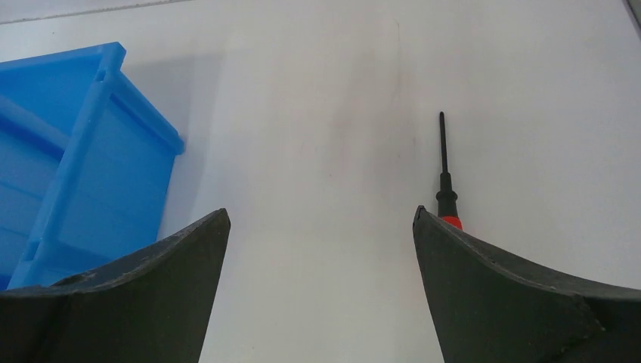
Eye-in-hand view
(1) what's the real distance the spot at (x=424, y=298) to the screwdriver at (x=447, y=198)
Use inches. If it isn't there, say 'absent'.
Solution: Approx. 3.1 inches.
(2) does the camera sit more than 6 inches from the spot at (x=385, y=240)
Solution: Yes.
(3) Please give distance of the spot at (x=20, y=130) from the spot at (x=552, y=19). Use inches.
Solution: Approx. 21.8 inches.
